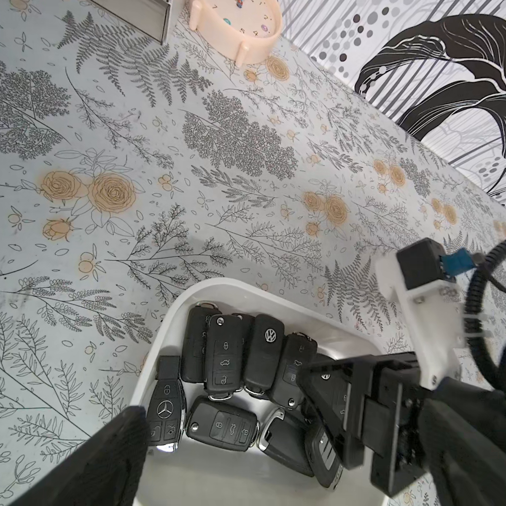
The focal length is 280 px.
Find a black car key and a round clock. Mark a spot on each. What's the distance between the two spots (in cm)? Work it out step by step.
Black car key: at (222, 426), depth ≈ 25.8 cm
Round clock: at (239, 27), depth ≈ 37.7 cm
Offset across the image ≈ 42.9 cm
Depth offset = 37.7 - 25.8 = 11.9 cm
Total distance = sqrt(offset across the image^2 + depth offset^2) = sqrt(42.9^2 + 11.9^2) = 44.5 cm
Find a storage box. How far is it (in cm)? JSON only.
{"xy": [203, 475], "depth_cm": 25.8}
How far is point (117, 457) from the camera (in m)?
0.079
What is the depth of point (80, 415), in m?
0.227
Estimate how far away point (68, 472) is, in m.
0.065
